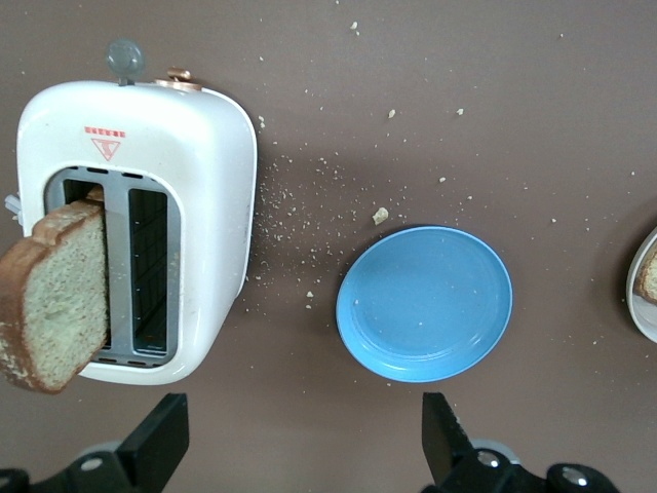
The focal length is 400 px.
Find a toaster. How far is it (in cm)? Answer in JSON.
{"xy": [167, 144], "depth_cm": 24.4}
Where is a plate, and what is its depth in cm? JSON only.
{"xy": [425, 300], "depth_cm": 46.1}
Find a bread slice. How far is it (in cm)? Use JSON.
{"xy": [53, 272], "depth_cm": 22.5}
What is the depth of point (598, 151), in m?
0.411
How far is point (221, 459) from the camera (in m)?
0.553
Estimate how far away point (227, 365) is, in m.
0.496
